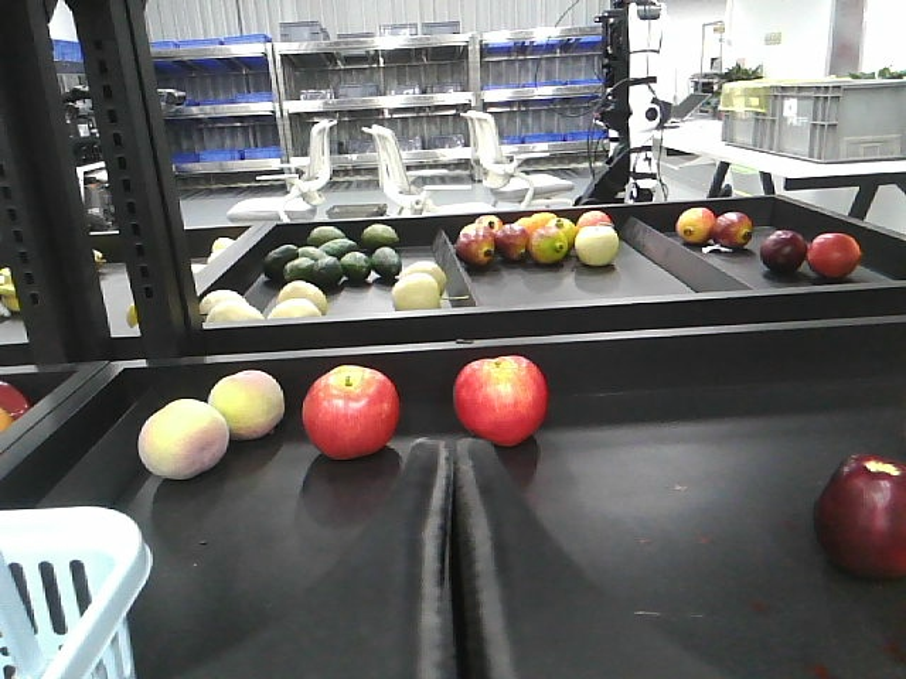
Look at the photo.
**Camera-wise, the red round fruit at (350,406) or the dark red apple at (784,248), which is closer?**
red round fruit

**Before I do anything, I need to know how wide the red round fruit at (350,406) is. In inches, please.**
3.8

